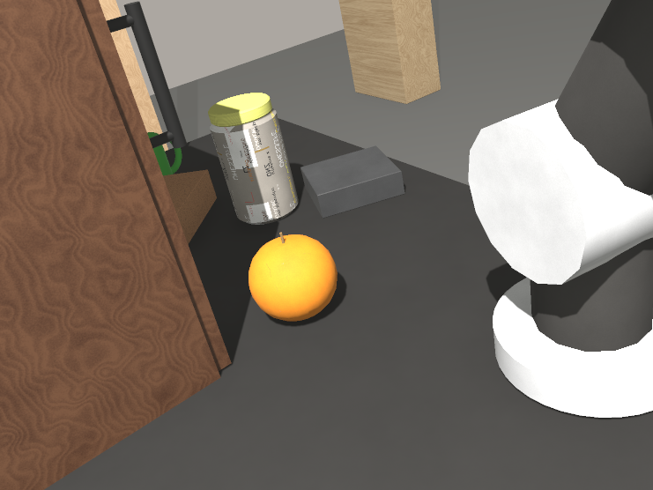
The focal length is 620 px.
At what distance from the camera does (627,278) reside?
381 mm

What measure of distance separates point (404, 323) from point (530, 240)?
0.182 meters

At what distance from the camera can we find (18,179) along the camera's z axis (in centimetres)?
38.2

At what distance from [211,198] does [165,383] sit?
383 millimetres

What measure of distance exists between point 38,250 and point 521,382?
0.337 m

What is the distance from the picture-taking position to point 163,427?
0.485 metres

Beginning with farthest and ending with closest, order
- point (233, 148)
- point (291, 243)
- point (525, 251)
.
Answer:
point (233, 148), point (291, 243), point (525, 251)

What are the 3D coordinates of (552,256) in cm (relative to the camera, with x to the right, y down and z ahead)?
(13.4, 0.7, 36.2)

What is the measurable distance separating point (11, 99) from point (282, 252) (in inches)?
9.55

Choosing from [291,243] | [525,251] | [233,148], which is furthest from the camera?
[233,148]

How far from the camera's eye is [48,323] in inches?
16.56

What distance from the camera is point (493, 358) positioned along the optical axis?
47.6 cm

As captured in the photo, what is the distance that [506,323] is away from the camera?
1.488ft

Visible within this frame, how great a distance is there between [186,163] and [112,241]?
586 millimetres

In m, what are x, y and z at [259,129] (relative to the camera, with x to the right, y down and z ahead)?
(-0.075, -0.130, 0.693)

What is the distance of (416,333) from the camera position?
0.519m

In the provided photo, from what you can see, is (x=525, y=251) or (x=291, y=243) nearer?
(x=525, y=251)

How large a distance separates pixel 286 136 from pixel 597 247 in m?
0.730

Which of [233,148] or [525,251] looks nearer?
[525,251]

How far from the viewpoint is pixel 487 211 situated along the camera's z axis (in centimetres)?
40.9

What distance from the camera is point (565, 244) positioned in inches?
13.68

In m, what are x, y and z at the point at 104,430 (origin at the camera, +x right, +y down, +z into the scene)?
(-0.168, 0.140, 0.471)

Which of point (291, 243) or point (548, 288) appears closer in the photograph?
point (548, 288)
